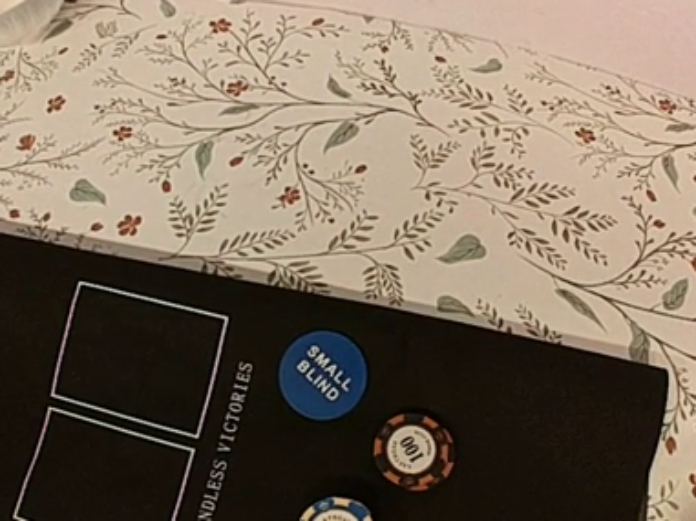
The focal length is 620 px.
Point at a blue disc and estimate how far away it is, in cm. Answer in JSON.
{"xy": [322, 368], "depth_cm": 34.1}
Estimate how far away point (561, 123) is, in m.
0.423
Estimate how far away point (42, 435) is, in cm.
33.6
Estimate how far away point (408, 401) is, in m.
0.341
